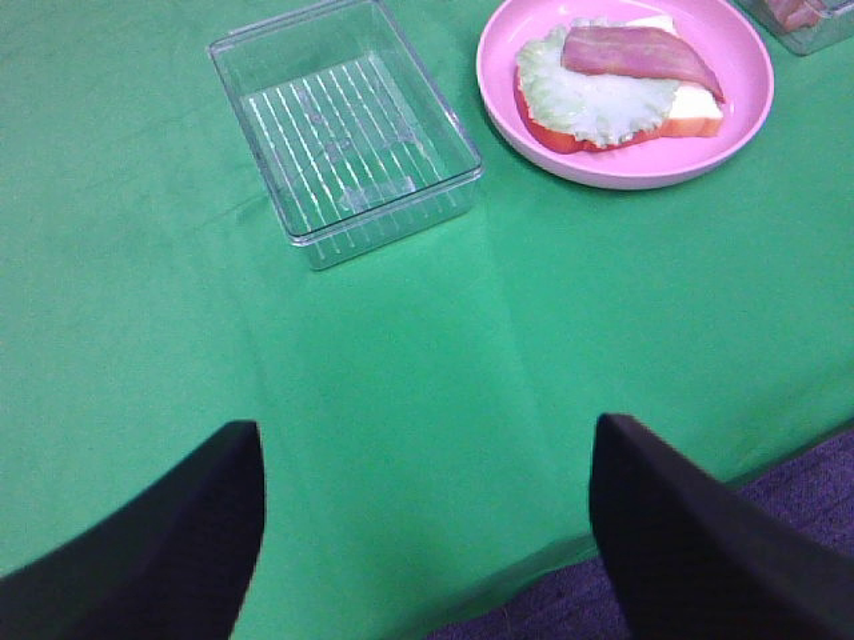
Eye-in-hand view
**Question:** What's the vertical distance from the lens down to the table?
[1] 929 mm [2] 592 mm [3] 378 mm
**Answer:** 3

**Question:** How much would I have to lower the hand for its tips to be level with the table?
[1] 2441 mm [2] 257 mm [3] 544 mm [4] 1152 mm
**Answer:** 2

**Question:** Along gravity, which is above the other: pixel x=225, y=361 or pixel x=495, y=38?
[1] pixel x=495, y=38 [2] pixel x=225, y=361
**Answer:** 1

